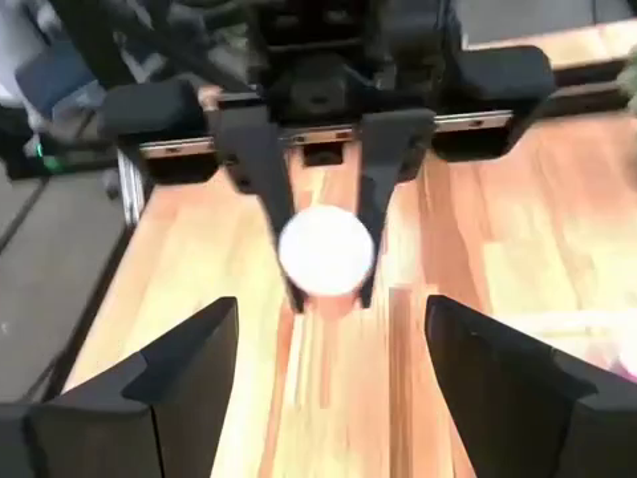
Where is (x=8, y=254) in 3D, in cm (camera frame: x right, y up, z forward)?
(-141.5, -7.0, 187.6)

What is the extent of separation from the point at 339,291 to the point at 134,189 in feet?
1.643

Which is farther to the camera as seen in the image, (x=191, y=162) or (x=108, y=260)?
(x=108, y=260)

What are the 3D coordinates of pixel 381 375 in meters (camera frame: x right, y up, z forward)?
(0.051, -0.111, 0.354)

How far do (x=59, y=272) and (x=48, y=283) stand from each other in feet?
0.189

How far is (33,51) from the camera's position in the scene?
98.84 inches

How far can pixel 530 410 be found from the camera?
0.220 ft

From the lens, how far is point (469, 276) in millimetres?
397

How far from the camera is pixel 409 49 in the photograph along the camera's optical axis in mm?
182

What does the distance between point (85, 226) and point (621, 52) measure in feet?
6.466

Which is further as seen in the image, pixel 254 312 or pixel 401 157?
pixel 254 312

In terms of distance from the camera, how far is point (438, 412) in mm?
327

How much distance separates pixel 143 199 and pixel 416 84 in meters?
0.465

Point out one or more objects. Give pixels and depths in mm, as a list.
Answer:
- cap (325, 248): 125 mm

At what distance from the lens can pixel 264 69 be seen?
173mm

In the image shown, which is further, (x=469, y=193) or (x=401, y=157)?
(x=469, y=193)

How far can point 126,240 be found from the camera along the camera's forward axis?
519mm

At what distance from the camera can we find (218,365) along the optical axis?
0.085m
